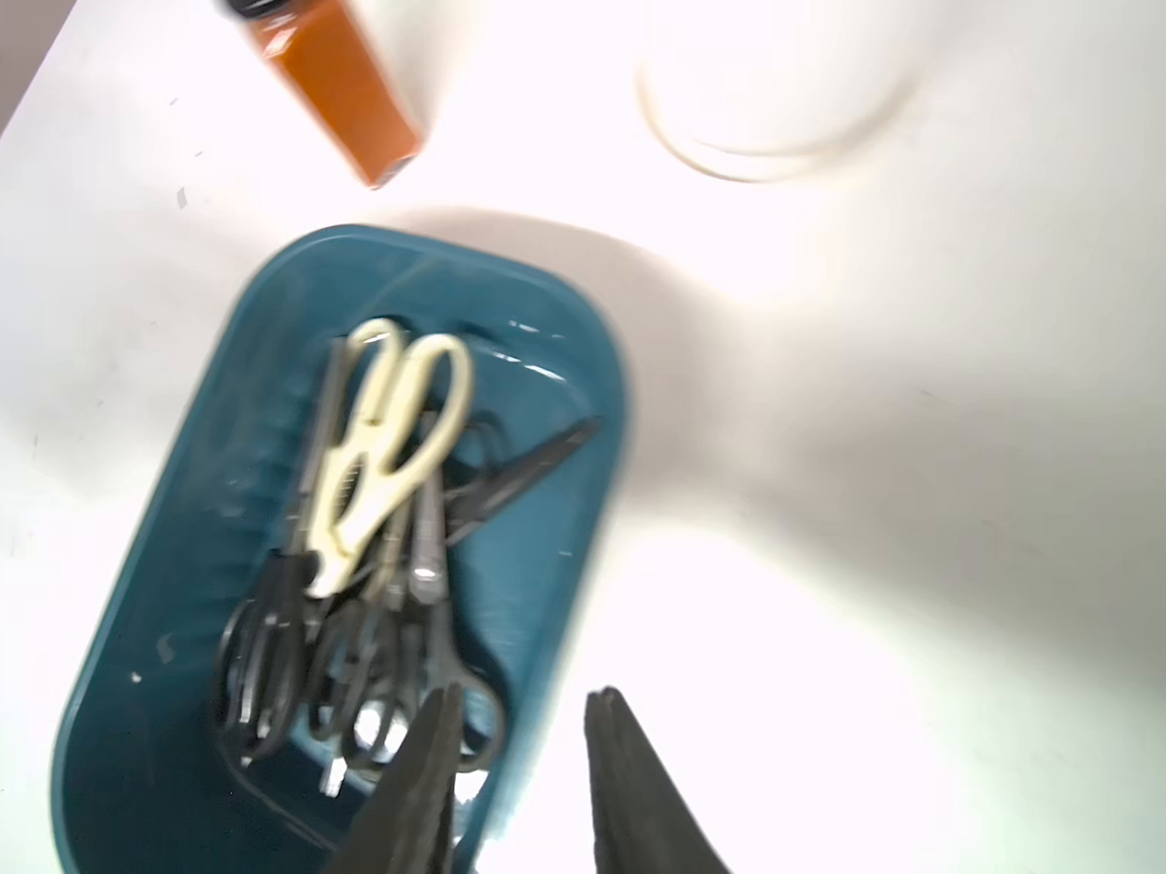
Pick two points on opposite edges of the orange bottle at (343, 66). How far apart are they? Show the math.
Actual size ≈ 3.5 cm
Edge pixels: (301, 95), (369, 50)
Size in the image = √((369 − 301)² + (95 − 50)²) = 82 px
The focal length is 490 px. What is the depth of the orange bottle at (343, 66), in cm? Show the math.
Depth = focal length × actual size ÷ size in the image = 490 × 3.5 ÷ 82 = 20.9 cm
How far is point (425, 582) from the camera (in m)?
0.203
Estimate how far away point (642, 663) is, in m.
0.198
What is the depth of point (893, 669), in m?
0.181
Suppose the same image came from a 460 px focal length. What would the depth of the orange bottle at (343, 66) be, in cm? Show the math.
Depth = focal length × actual size ÷ size in the image = 460 × 3.5 ÷ 82 = 19.6 cm
